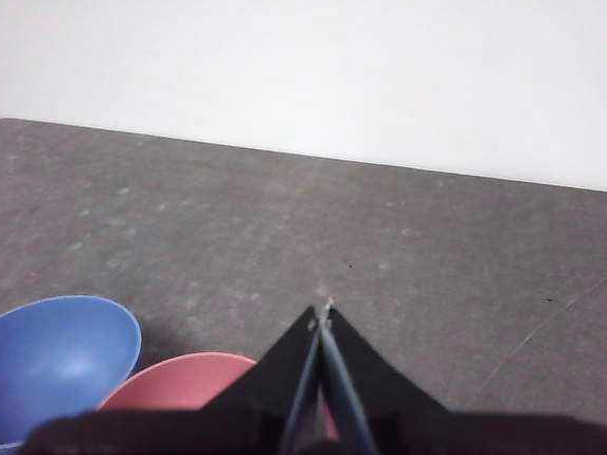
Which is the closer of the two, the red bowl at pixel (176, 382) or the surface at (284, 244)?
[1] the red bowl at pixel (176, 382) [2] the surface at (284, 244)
1
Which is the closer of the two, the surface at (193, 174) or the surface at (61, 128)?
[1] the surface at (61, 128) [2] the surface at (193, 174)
2
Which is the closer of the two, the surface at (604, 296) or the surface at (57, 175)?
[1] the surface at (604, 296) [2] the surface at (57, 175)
1
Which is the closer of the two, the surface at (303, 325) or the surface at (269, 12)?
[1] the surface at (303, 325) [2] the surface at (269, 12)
1
